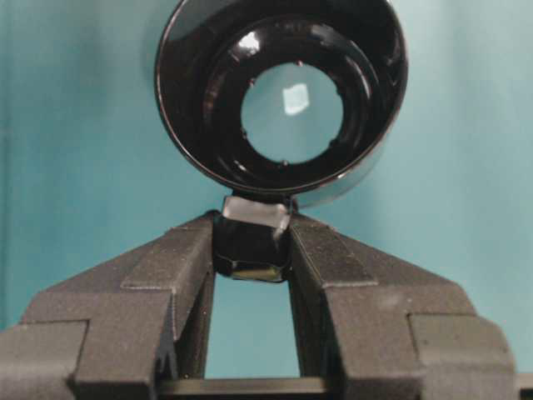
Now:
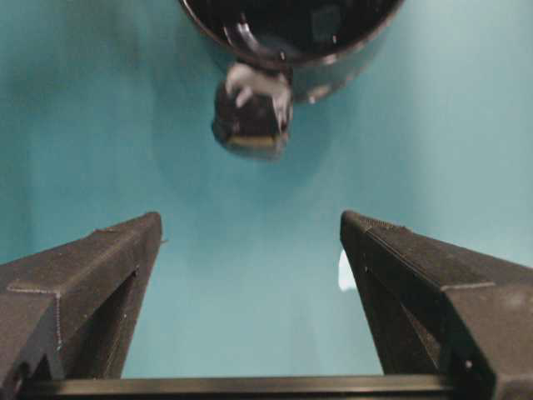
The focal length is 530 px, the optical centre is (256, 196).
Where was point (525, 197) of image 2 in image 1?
[469, 252]
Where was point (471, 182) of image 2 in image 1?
[422, 240]
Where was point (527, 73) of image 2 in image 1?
[463, 149]
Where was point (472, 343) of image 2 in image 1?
on the gripper
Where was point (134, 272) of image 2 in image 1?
on the gripper
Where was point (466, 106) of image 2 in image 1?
[414, 176]
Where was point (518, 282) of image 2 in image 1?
on the gripper
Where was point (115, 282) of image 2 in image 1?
on the gripper
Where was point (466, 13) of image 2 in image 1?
[410, 102]
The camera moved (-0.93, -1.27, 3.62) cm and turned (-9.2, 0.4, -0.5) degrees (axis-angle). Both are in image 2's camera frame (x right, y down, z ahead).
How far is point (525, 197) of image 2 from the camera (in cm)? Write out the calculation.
In image 1: (469, 252)
Lens distortion: small
Corrected for the turn = (469, 252) rotated by (9.2, -0.4, 0.5) degrees = (464, 168)
Parallax in x = 464 - 525 = -61 px
Pixels from centre = 464 - 256 = 208 px
Depth = (focal length * move right - pixels from centre * move ahead) / parallax = (530 * (-0.93) - 208 * 3.62) / (-61) = (-492.9 - 752.96) / (-61) = -1245.86 / (-61) = 20.4 cm
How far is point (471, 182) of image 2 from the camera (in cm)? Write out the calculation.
In image 1: (422, 240)
Lens distortion: small
Corrected for the turn = (422, 240) rotated by (9.2, -0.4, 0.5) degrees = (418, 156)
Parallax in x = 418 - 471 = -53 px
Pixels from centre = 418 - 256 = 162 px
Depth = (focal length * move right - pixels from centre * move ahead) / parallax = (530 * (-0.93) - 162 * 3.62) / (-53) = (-492.9 - 586.44) / (-53) = -1079.34 / (-53) = 20.4 cm
